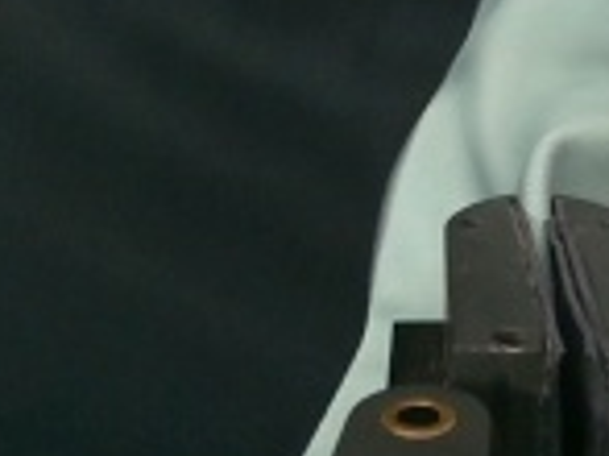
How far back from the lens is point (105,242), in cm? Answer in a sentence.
Point (105,242) lies at roughly 18.3 cm from the camera.
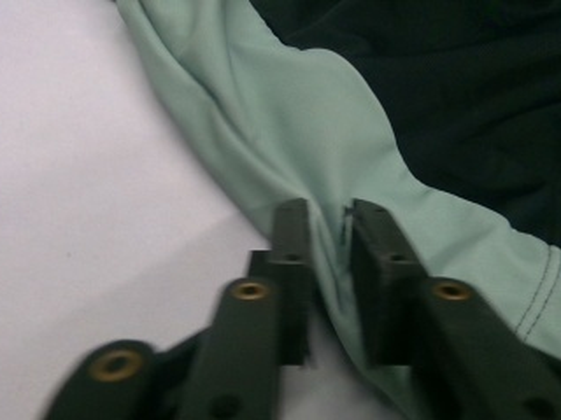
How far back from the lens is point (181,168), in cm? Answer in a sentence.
Point (181,168) lies at roughly 11.2 cm from the camera.
